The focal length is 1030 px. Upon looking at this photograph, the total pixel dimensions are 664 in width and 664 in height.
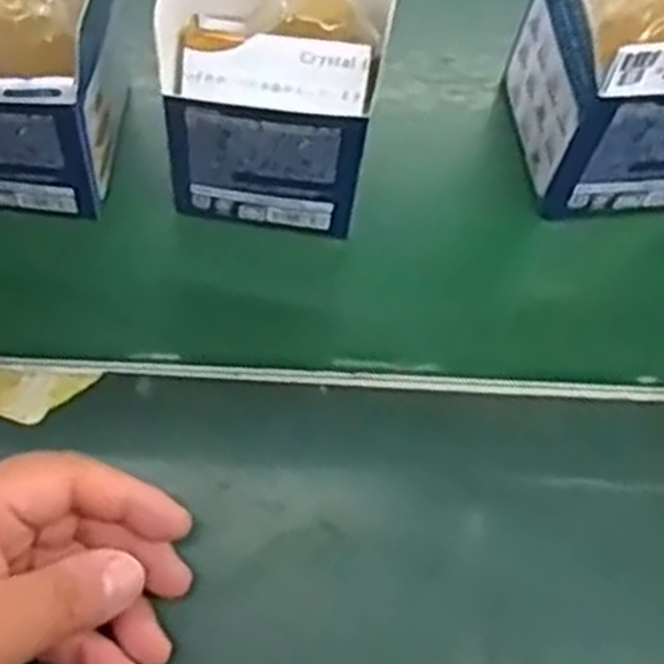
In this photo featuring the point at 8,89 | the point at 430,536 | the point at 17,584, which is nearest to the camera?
the point at 17,584

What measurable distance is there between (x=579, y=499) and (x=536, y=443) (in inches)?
1.01

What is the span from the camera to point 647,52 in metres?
0.40

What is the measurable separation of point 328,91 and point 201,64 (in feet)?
0.17

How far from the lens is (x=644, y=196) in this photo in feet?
1.57

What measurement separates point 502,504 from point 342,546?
0.208ft

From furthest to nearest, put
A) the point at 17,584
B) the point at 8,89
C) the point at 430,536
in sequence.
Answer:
1. the point at 430,536
2. the point at 8,89
3. the point at 17,584

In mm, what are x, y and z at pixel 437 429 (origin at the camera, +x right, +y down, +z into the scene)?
(40, 38, 431)

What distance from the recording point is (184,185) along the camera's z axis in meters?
0.45

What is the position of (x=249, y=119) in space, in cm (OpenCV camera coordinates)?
(-3.3, -8.5, 40.1)

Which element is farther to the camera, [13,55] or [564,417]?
[564,417]

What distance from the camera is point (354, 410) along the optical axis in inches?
17.06

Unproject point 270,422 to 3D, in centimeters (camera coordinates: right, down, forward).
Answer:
(-2.6, 3.6, 43.1)

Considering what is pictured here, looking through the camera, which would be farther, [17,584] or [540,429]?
[540,429]

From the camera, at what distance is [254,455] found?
16.79 inches

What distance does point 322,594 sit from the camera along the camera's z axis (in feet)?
1.34

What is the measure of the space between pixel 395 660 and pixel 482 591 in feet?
0.14

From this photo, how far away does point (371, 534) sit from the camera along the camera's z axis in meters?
0.42

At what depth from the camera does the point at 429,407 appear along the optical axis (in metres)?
0.44

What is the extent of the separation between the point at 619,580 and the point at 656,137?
0.17 metres

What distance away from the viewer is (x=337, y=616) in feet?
1.33

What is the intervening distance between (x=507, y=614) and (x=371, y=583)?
50mm
